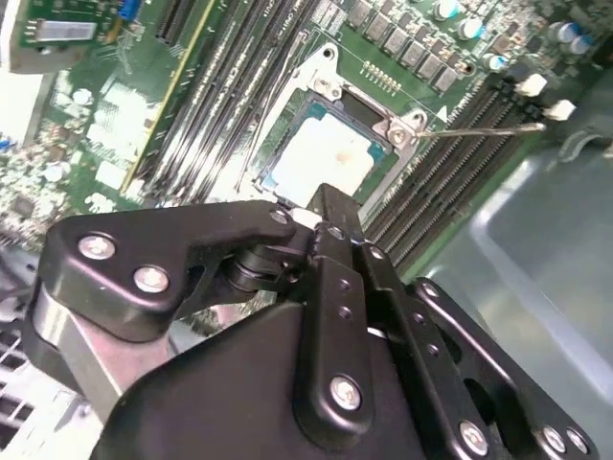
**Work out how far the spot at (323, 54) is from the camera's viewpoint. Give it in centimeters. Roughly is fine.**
18

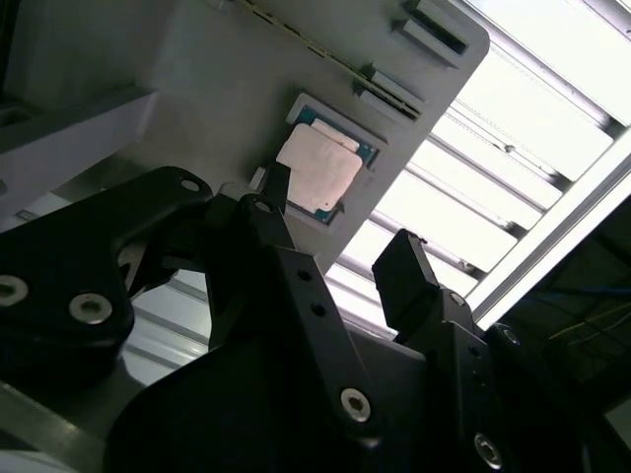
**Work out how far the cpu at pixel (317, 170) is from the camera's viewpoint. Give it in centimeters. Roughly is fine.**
22

